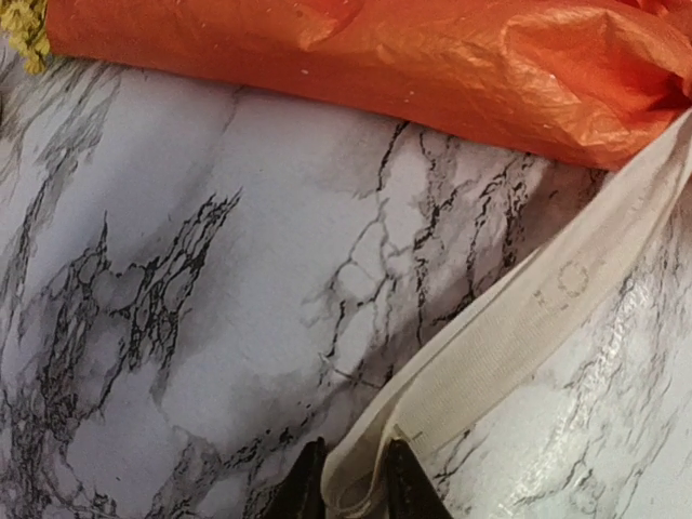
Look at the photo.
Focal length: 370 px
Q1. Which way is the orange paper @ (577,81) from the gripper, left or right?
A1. Right.

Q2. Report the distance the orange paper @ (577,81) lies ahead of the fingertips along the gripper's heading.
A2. 35 mm.

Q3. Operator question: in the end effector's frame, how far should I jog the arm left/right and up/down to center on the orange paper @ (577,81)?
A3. Right by 64 mm / up by 101 mm.

